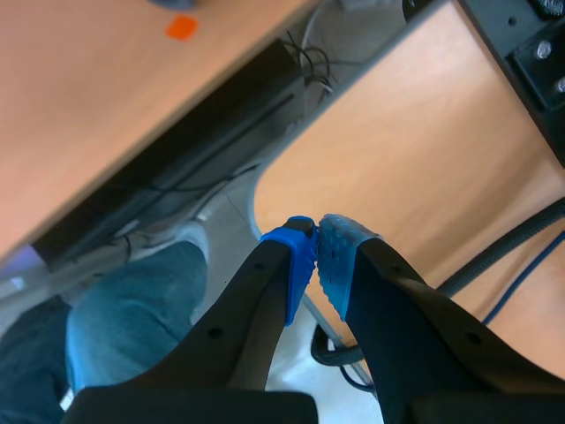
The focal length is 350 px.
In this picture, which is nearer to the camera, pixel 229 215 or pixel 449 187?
pixel 449 187

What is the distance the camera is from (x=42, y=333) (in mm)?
821

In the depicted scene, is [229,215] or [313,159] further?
[229,215]

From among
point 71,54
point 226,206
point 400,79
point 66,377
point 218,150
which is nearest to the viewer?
point 400,79

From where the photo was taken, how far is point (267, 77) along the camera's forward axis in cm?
43.6

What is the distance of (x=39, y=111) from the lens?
308 millimetres

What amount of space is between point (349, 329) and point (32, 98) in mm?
351

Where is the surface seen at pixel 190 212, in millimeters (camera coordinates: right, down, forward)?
(-282, -19, 1030)

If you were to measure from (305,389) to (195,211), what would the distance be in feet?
2.153

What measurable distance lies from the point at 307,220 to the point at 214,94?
355mm

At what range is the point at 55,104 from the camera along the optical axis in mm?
306

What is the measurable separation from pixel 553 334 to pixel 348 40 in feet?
2.737

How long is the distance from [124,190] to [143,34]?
0.240 meters

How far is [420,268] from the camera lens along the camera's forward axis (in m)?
0.300

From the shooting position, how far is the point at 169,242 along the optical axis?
1.026 metres

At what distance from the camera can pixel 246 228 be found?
1.039 m

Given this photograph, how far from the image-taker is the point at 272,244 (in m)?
0.105

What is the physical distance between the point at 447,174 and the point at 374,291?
22.9cm

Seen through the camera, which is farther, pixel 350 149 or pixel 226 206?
pixel 226 206

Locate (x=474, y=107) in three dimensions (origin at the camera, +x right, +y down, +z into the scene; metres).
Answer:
(0.151, -0.089, 0.275)

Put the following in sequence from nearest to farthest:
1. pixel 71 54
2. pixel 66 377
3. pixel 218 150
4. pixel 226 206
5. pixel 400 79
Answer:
1. pixel 400 79
2. pixel 71 54
3. pixel 218 150
4. pixel 66 377
5. pixel 226 206

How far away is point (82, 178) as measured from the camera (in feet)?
1.040

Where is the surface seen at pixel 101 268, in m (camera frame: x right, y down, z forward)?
(-0.477, 0.130, 0.892)
